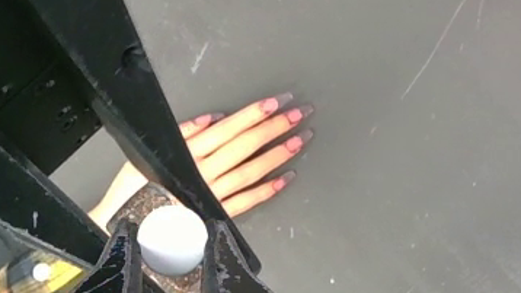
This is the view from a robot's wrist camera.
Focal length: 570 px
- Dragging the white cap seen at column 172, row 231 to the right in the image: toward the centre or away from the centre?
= toward the centre
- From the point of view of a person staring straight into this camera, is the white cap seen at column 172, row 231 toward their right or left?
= right
